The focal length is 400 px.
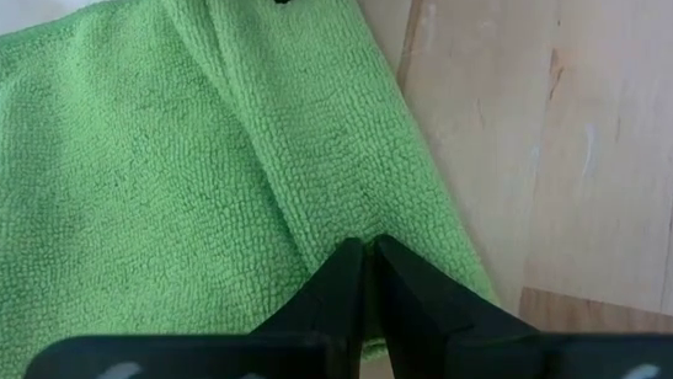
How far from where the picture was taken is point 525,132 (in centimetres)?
10.8

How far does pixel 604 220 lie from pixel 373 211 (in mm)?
58

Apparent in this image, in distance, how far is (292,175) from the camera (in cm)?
11.8

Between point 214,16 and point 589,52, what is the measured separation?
0.118 metres

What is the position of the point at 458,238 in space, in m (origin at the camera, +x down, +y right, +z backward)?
(0.013, 0.032, -0.106)

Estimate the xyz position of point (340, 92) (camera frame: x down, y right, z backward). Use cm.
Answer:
(-3.0, 0.1, -12.4)

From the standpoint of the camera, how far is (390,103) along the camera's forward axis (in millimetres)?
120

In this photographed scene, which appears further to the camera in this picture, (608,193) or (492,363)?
(608,193)

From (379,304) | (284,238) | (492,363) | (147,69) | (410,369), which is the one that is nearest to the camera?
(492,363)

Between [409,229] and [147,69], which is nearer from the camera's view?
[409,229]

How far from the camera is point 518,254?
0.103 metres

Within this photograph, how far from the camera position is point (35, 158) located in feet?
0.482

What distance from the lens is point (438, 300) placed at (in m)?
0.069

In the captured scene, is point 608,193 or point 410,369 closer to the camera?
point 410,369

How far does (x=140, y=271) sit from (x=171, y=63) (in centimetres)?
7.4

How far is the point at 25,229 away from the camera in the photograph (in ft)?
0.454

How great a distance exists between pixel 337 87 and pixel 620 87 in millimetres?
77

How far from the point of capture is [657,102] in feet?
0.331

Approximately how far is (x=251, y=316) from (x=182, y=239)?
0.115ft

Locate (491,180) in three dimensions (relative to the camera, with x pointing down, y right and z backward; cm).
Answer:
(-0.3, 4.2, -10.8)

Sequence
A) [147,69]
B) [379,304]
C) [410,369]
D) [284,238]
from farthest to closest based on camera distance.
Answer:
[147,69] → [284,238] → [379,304] → [410,369]

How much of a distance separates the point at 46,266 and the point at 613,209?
175mm

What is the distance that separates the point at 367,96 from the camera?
0.399 feet
